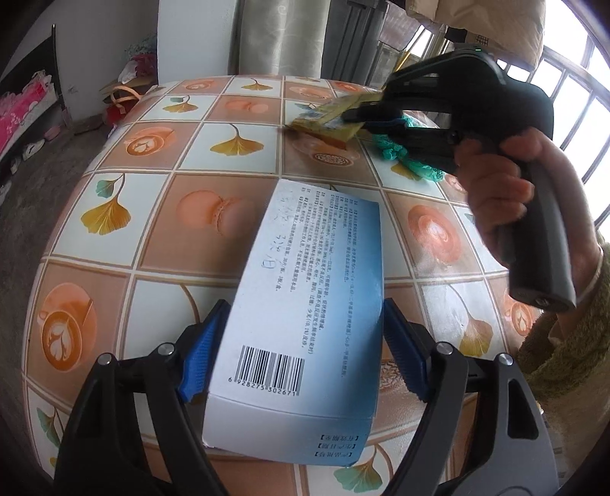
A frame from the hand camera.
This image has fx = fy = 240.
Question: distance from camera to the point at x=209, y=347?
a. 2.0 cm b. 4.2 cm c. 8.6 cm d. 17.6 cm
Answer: c. 8.6 cm

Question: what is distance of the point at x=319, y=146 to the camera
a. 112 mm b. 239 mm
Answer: b. 239 mm

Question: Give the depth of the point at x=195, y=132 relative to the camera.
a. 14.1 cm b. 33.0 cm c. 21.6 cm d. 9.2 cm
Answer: c. 21.6 cm

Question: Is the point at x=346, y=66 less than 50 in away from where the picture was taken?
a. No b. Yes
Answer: b. Yes

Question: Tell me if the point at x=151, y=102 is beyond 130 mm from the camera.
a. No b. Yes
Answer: b. Yes

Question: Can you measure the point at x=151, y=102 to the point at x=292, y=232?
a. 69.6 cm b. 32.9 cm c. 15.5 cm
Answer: b. 32.9 cm

